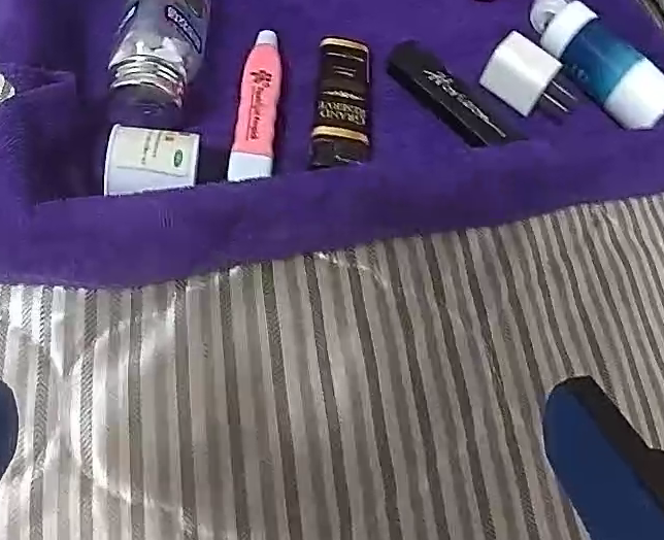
Input: what is distance between the pink tube at (256, 120) and the purple towel at (372, 206)
Output: 60 mm
Input: what is distance between the black lighter at (454, 94) and the brown bar at (342, 102)
Output: 53 mm
Input: what is distance between the white tape roll at (148, 159) and the white charger at (519, 72)
Output: 171 mm
Input: what is distance between the pill bottle at (157, 46) and the surface at (624, 437)
Output: 207 mm
